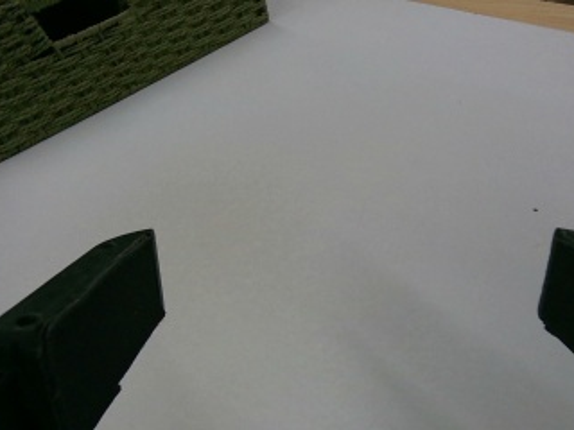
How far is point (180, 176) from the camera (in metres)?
0.314

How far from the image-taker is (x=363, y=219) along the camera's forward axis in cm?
24.2

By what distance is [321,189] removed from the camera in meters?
0.268

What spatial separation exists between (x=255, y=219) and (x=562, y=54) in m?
0.289

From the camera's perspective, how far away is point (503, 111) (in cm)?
27.8

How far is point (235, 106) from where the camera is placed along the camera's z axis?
1.205 ft

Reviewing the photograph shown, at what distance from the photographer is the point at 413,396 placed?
168 millimetres

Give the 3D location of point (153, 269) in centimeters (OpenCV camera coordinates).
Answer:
(-2.9, 1.2, 8.8)

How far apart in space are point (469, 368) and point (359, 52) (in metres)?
0.314

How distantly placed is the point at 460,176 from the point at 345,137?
93 mm

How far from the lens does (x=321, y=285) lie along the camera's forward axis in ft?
0.711

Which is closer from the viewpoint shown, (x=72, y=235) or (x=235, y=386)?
(x=235, y=386)

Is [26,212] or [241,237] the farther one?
[26,212]

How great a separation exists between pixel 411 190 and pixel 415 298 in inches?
3.08

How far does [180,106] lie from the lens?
1.281ft

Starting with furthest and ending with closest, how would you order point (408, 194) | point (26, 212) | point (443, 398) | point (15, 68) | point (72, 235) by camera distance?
point (15, 68) → point (26, 212) → point (72, 235) → point (408, 194) → point (443, 398)

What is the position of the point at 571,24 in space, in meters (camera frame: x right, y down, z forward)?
(0.279, -0.188, 0.361)
